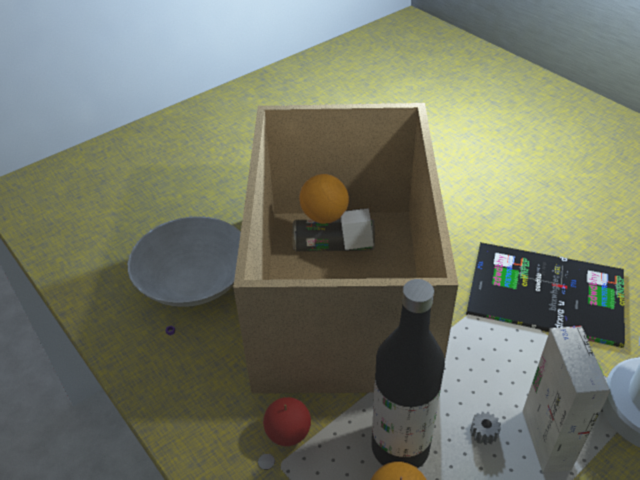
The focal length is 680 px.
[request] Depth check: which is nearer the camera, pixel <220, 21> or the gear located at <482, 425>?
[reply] The gear located at <482, 425>, I think.
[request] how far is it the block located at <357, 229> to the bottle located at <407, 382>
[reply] 362 millimeters
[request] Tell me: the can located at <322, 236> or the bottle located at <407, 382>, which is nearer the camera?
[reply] I'd say the bottle.
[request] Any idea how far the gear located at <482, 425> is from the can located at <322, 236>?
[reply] Roughly 385 millimeters.
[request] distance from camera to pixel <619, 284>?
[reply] Estimated at 1055 millimeters.
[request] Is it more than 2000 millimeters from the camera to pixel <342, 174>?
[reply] no
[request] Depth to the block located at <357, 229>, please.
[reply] The camera is 1037 millimeters from the block located at <357, 229>.
